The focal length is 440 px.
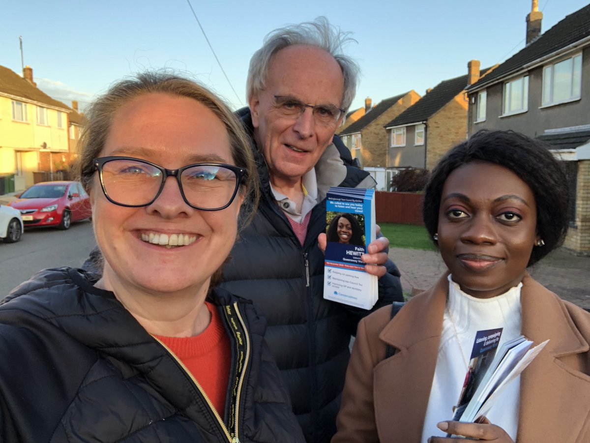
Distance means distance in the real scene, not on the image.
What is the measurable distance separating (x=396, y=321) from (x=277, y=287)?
25.5 inches

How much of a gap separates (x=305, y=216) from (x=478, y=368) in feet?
4.93

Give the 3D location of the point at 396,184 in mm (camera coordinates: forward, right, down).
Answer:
(24891, 5760, -2130)

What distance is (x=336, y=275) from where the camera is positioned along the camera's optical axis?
7.58 feet

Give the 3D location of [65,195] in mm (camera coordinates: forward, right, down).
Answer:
(16359, -8594, -976)

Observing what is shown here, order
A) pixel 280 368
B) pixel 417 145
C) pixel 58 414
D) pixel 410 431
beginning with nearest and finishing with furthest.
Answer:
pixel 58 414 < pixel 410 431 < pixel 280 368 < pixel 417 145

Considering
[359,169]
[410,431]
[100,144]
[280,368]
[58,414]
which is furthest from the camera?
[359,169]

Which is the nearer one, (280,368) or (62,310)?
(62,310)

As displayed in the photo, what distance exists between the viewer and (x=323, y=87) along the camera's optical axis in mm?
2518

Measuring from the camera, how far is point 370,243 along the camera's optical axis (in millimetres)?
2254

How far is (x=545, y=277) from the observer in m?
10.7

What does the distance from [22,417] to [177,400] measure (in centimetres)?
42

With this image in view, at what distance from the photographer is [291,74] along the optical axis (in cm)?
249

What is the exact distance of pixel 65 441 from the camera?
1.09 metres

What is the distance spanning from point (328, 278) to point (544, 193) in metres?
1.08

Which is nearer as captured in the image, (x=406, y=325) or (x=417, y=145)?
(x=406, y=325)

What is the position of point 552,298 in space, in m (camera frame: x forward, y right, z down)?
(1.83, 1.08, 0.32)

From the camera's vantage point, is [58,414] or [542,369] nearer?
[58,414]

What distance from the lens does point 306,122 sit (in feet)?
8.11

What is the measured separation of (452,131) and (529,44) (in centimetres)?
959

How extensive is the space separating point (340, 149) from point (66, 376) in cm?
209

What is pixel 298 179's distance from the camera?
8.68 ft

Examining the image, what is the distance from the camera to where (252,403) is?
1.55 m
